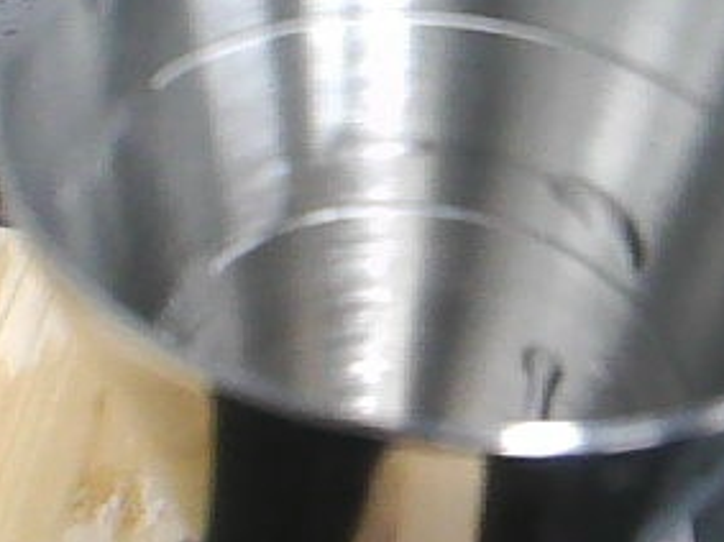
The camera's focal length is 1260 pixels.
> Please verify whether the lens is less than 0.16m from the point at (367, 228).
yes
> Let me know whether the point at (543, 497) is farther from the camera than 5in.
no
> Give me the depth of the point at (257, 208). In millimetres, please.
106
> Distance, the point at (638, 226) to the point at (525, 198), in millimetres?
10
